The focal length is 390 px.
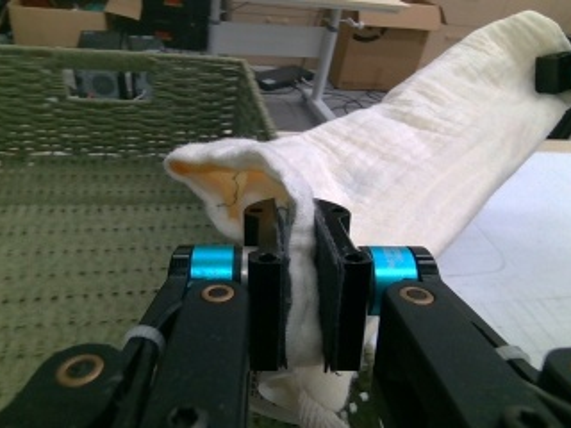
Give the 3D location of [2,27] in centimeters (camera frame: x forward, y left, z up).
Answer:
(214.9, 168.5, 111.4)

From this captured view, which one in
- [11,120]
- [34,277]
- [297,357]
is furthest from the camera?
[11,120]

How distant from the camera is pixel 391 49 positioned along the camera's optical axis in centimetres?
237.5

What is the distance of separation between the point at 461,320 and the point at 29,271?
31.1 cm

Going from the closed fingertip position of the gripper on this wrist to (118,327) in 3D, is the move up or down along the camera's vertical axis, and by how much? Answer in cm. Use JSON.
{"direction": "down", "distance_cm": 7.2}

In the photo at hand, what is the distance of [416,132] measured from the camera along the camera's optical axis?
0.213 m

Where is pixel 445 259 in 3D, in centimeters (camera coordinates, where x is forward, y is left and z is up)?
(38.5, -15.3, -4.4)

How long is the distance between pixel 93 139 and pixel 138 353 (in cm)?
38.7

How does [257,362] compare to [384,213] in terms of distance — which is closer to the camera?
[257,362]

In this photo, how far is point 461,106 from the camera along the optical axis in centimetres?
23.6

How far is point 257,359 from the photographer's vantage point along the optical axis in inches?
3.17

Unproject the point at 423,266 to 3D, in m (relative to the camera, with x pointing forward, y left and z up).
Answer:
(0.083, -0.029, -0.011)

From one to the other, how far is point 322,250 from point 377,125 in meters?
0.133

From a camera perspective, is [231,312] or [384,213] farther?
[384,213]

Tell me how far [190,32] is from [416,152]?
263.1cm

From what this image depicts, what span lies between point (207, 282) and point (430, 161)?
0.540 ft

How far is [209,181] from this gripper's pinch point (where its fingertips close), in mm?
48

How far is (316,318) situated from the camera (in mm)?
91

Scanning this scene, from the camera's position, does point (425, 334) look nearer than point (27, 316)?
Yes

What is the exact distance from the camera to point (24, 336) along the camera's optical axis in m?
0.241

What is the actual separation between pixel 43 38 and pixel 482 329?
2624 millimetres

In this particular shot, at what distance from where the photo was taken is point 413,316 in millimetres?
66

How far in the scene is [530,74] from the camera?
0.264 m

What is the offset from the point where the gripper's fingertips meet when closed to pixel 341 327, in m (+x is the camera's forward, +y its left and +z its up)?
(-0.033, -0.010, -0.017)

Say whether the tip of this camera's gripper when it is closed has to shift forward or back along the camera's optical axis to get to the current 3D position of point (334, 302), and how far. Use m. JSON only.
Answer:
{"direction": "back", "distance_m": 0.033}

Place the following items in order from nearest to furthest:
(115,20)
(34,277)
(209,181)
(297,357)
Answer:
(297,357) < (209,181) < (34,277) < (115,20)

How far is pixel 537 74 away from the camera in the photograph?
262mm
